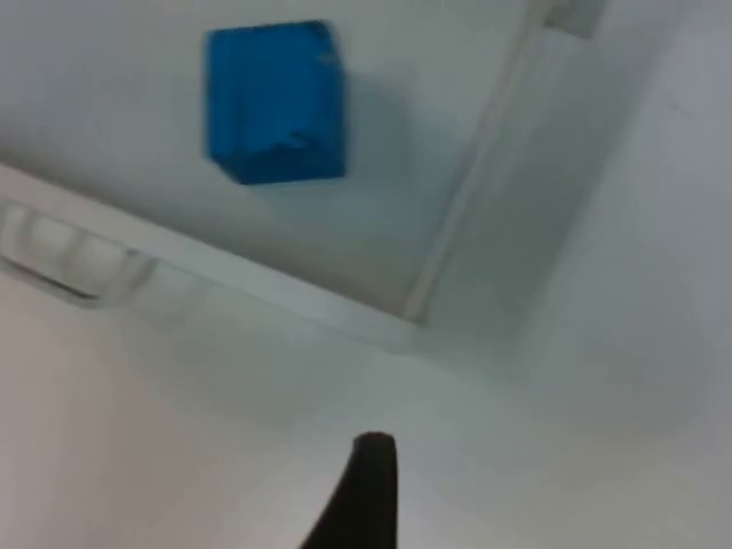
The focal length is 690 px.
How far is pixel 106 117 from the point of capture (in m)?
0.339

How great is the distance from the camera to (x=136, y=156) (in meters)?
0.333

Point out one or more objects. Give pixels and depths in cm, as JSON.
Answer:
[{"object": "block", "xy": [275, 101], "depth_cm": 27.0}]

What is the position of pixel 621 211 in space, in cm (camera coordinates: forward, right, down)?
(31.2, 11.4, -3.7)

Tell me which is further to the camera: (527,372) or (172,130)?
(172,130)

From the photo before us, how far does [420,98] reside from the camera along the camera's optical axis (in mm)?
330

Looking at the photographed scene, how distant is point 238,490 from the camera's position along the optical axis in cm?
29.8

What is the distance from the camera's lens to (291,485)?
297 mm

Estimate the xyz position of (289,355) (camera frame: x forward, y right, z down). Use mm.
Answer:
(310, -33, 27)

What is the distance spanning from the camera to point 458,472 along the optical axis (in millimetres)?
293

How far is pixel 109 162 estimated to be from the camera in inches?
13.10

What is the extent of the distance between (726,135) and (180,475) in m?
0.285

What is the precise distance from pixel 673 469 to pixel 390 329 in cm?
13.6

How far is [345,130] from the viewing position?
0.313 m

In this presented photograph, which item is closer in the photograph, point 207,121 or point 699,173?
point 207,121

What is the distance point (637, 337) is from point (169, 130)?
0.765 feet

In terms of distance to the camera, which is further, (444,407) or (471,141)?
(471,141)

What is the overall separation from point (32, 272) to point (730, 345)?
12.21 inches
